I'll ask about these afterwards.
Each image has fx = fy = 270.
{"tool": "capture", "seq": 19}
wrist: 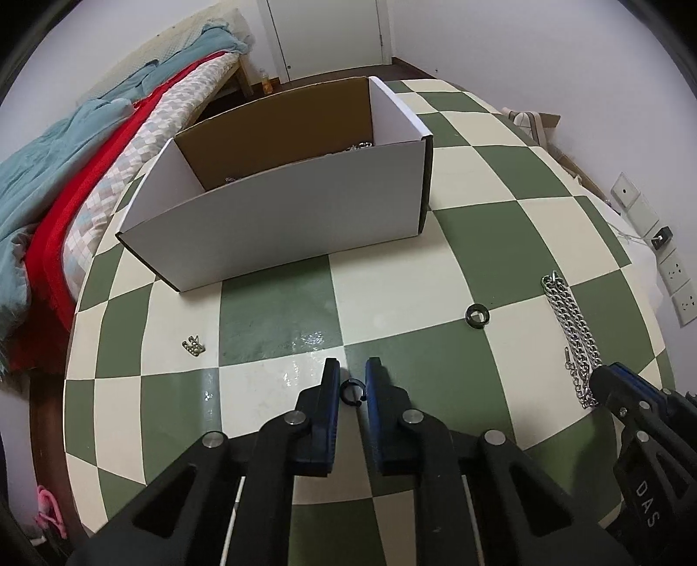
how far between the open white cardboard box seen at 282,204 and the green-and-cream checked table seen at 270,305 0.06 m
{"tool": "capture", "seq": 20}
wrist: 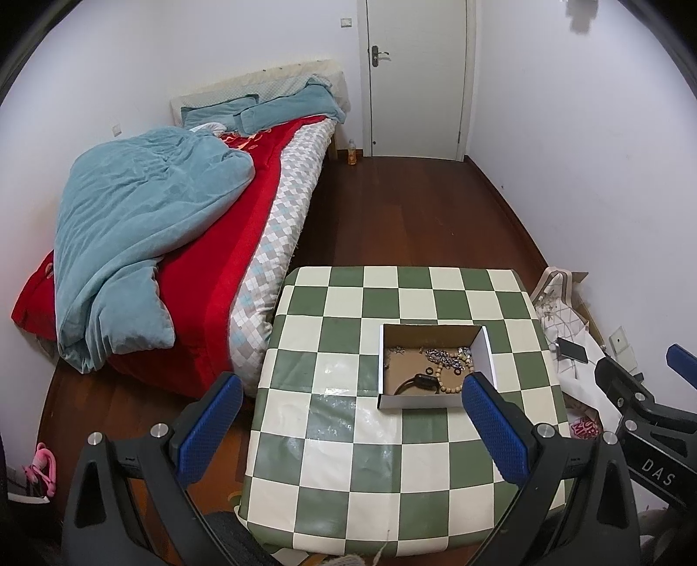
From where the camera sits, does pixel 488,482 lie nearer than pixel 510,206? yes
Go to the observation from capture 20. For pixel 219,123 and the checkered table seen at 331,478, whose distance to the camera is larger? pixel 219,123
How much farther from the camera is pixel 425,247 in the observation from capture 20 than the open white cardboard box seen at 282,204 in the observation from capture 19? 1.21 m
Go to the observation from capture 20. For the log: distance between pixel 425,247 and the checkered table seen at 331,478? 1.20 m
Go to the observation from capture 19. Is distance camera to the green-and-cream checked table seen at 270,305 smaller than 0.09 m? no
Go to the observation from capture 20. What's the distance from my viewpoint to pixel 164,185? 0.65 m
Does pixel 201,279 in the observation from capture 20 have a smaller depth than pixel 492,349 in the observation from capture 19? no
